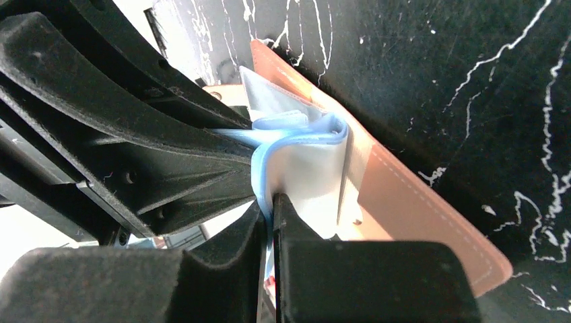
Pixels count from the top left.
Q1. Work out how far pixel column 138, row 56 is from pixel column 244, row 203.
A: 16 cm
B: 2 cm
C: 8 cm
D: 4 cm
A1. C

Q2. Is pixel column 244, row 203 nearer the camera than pixel column 50, row 184, or is it the reverse?
A: pixel column 50, row 184
B: pixel column 244, row 203
A2. A

Q3. Work out how much farther pixel column 138, row 56 lies from the camera than pixel column 380, row 25 does. No need to be exact.
A3. 2 cm

Q4. does pixel column 527, row 179 sit closer to the lens than pixel column 64, row 197 does
A: No
B: Yes
A4. B

Q5. I want to know how far pixel column 551, row 264 is from pixel column 50, row 184.
A: 35 cm
B: 16 cm
C: 4 cm
D: 8 cm
A5. B

Q6. distance from camera to pixel column 551, row 264?
A: 14 cm
B: 8 cm
C: 4 cm
D: 24 cm
A6. B

Q7. Not the pixel distance, the real one: how far is pixel column 380, row 25 from pixel column 64, row 197?
A: 8 cm
B: 13 cm
A7. B

